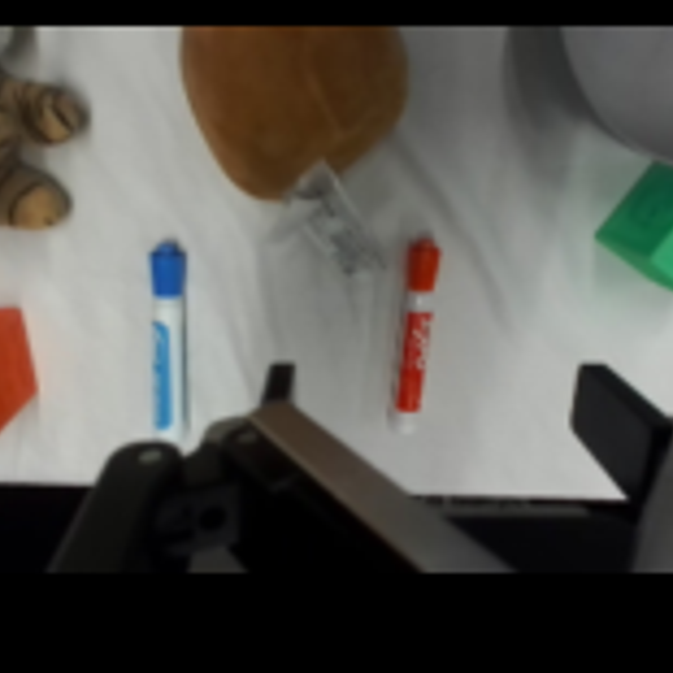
Need the camera-distance difference: the red pen at (414, 327) minus the surface at (392, 58). (Unit: mm)
108 mm
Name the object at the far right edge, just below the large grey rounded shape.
A green block
What distance separates the white table at (106, 249) from the camera? (Unit: mm)
295 mm
Quick check: how far is the white table at (106, 249) from the blue pen at (167, 336)? (Unit: mm)
60 mm
What depth does the camera see the blue pen at (167, 336) at? (Unit: mm)
310 mm
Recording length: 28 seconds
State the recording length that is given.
The recording length is 28 seconds.
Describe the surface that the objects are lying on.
The objects are lying on a white, slightly wrinkled cloth-like surface.
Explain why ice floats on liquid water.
Ice floats because it is less dense than liquid water.
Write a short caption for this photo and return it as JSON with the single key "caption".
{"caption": "Assorted objects on a white surface, seen past a robotic gripper"}
